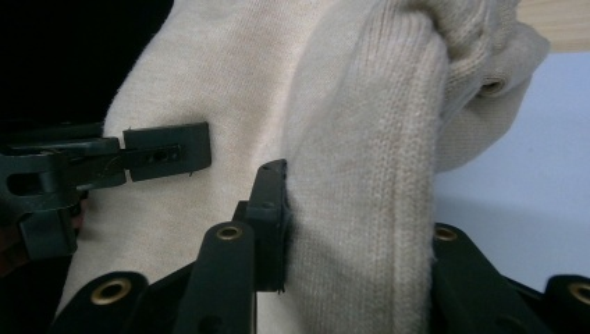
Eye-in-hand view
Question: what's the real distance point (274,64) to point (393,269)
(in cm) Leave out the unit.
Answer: 12.3

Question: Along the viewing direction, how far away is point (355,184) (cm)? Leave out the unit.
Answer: 6.8

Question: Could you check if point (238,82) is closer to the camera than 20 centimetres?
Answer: yes

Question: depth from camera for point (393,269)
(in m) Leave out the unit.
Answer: 0.062

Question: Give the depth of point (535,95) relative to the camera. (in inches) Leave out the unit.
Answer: 11.9

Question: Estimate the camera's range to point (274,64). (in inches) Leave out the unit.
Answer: 6.1

